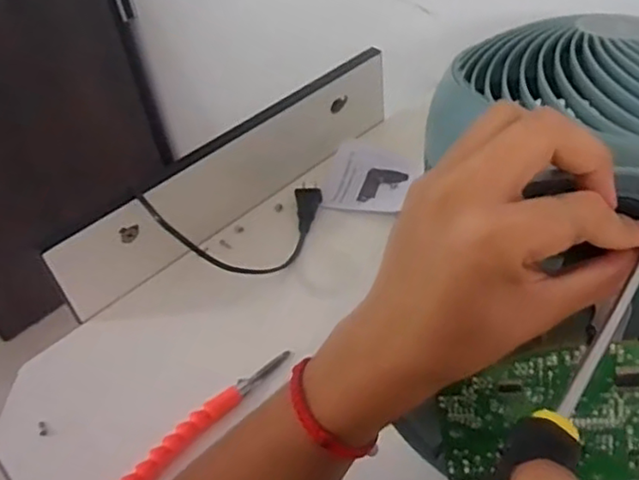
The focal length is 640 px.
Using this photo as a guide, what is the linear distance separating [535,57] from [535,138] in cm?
18.8

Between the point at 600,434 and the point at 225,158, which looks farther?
the point at 225,158

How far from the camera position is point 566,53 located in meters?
0.406

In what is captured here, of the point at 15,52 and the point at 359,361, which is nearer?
the point at 359,361

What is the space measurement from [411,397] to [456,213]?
9.2 centimetres

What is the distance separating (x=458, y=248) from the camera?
0.818 ft

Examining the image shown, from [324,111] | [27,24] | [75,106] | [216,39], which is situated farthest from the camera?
[75,106]

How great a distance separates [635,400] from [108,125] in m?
1.346

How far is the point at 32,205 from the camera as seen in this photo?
4.761 feet

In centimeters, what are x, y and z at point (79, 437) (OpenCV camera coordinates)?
(-18.5, 15.2, 51.1)

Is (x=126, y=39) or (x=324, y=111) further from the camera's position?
(x=126, y=39)

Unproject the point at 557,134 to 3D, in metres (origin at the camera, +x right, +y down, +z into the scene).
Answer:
(0.094, -0.042, 0.249)

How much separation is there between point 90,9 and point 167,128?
269 mm

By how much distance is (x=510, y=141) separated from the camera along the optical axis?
25.3 cm

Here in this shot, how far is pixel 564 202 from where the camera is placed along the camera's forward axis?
24.6cm

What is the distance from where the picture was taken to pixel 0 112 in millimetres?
1289

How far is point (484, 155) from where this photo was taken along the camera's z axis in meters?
0.257

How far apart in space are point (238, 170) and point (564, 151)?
0.408 m

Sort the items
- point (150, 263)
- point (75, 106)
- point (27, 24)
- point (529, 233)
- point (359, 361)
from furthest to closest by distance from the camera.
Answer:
point (75, 106)
point (27, 24)
point (150, 263)
point (359, 361)
point (529, 233)

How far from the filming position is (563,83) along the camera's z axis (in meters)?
0.394

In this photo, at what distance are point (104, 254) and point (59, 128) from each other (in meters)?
0.936

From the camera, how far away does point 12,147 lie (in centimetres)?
134.9

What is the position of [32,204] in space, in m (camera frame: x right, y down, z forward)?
(-0.633, -0.079, 1.450)
